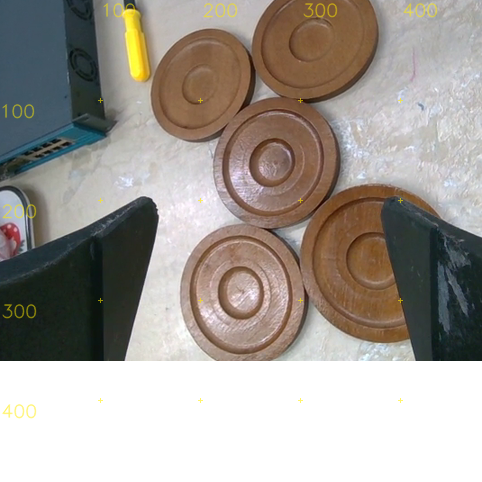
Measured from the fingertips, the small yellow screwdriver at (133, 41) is 12.6 inches away.
